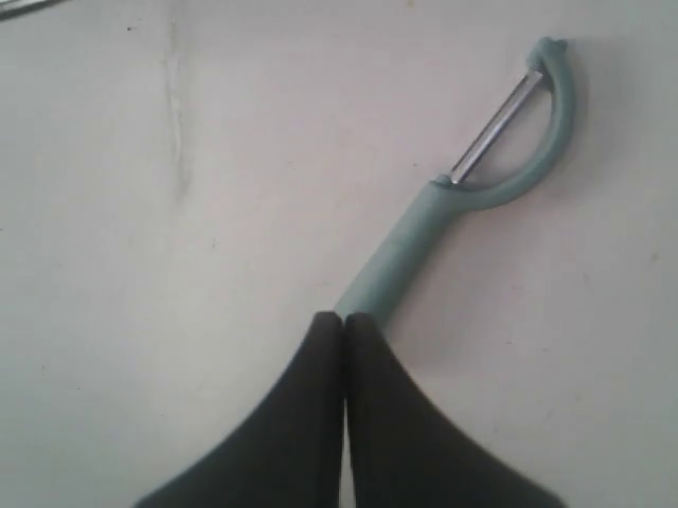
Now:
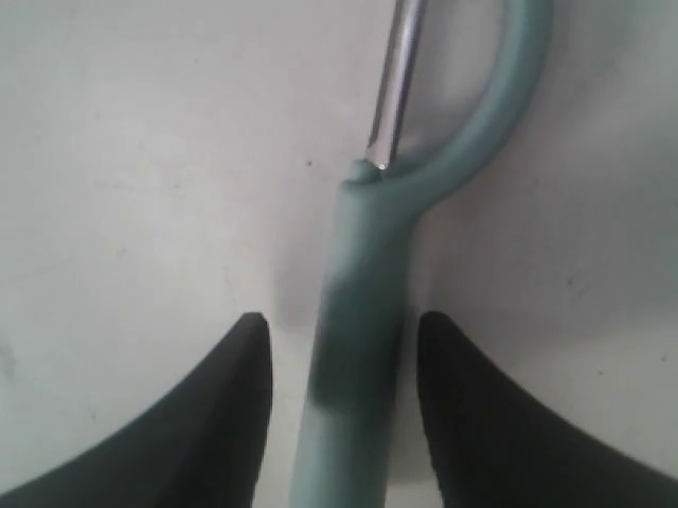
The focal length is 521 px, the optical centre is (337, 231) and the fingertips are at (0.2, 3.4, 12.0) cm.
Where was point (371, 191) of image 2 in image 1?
[445, 190]
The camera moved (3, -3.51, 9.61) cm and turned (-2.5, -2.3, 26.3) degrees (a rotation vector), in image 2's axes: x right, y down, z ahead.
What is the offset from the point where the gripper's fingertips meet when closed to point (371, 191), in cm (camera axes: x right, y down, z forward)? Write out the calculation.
Match in image 1: (445, 190)
Lens distortion: small
Without the rotation = (445, 190) rotated by (2.5, 2.3, -26.3) degrees = (432, 118)
Parallax in y = 118 − 191 = -73 px
Pixels from centre = 118 − 231 = -113 px
Depth = (focal length × move down − pixels from centre × move ahead) ÷ parallax = (521 × (-3.51) − (-113) × 9.61) ÷ (-73) = (-1828.71 − (-1085.93)) ÷ (-73) = -742.78 ÷ (-73) = 10.2 cm
Right of the camera = (x − centre x) × depth ÷ focal length = (371 − 337) × 10.2 ÷ 521 = 0.7 cm
Down from the camera = (y − centre y) × depth ÷ focal length = (191 − 231) × 10.2 ÷ 521 = -0.8 cm
Offset = (right, down, depth) − fingertips = (0.7, -0.8, 10.2) − (0.2, 3.4, 12.0) = (0.5, -4.2, -1.8) cm
If I closed now, would that point be between the fingertips? no
